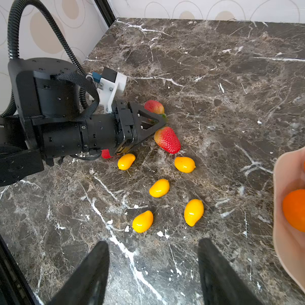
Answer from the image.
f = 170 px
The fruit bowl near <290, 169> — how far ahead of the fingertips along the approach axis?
11.9 centimeters or so.
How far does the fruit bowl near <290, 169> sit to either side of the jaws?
17.5 centimeters right, roughly.
